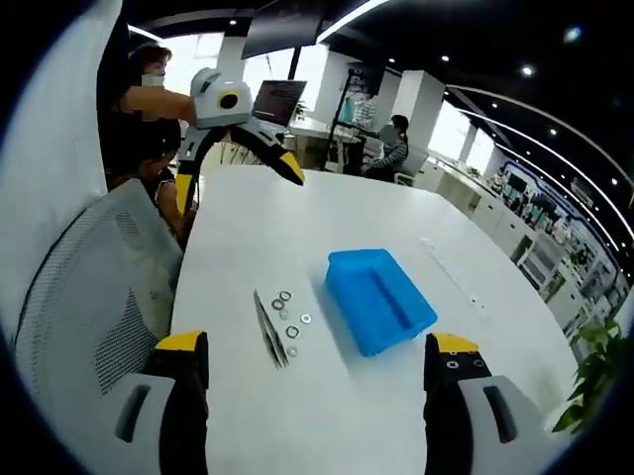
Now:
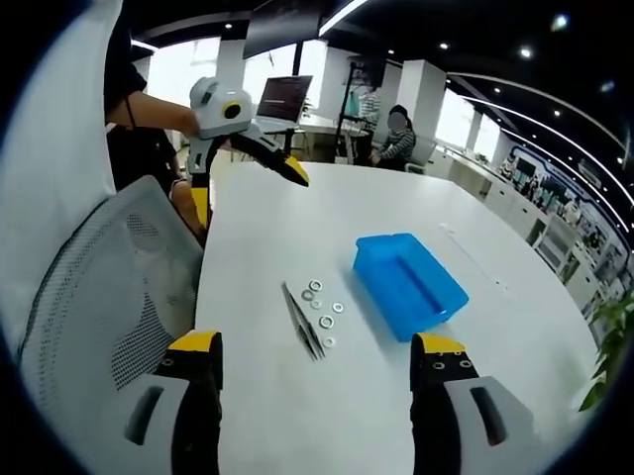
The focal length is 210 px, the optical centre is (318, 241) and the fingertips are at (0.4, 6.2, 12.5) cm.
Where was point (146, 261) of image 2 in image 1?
[131, 259]
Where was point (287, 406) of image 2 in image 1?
[253, 408]
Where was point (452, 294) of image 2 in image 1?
[421, 312]
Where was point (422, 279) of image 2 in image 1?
[394, 294]
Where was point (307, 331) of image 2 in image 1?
[274, 340]
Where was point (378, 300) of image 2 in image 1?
[346, 313]
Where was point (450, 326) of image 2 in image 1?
[416, 343]
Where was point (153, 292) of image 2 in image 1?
[135, 291]
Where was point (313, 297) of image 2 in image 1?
[283, 306]
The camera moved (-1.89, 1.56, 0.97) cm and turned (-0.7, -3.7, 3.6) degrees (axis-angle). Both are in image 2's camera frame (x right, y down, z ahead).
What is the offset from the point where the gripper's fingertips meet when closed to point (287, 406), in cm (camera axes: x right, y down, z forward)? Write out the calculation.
Match in image 1: (253, 408)
Lens distortion: too large to triangulate
Estimated depth ≈ 16.1 cm
Right of the camera ≈ -3.1 cm
Down from the camera ≈ 16.6 cm
From the fingertips = (right, down, depth) − fingertips = (-3.1, 16.6, 16.1) − (0.4, 6.2, 12.5) = (-3.5, 10.4, 3.6) cm
Between the fingers? no
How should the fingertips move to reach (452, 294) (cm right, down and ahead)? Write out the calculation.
Match in image 1: (421, 312)
Lens distortion: too large to triangulate
Estimated depth ≈ 26.7 cm
Right of the camera ≈ 20.6 cm
Down from the camera ≈ 8.2 cm
From the fingertips = (right, down, depth) − fingertips = (20.6, 8.2, 26.7) − (0.4, 6.2, 12.5) = (20.2, 2.0, 14.2) cm
Between the fingers? no
